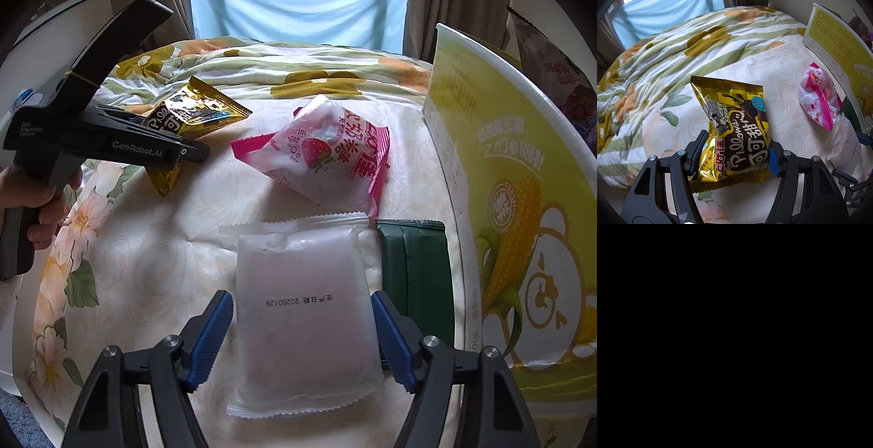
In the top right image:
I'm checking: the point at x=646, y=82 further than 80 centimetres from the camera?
No
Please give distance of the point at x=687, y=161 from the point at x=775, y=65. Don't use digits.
Nineteen centimetres
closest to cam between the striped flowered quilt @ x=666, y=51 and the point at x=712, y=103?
The point at x=712, y=103
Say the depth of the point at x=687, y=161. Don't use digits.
Seven centimetres
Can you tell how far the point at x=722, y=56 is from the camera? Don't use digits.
Forty centimetres
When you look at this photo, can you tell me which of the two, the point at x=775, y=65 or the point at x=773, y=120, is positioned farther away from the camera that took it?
The point at x=775, y=65
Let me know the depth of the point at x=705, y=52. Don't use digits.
Forty-three centimetres
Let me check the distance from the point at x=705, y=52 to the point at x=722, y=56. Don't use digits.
Ten centimetres
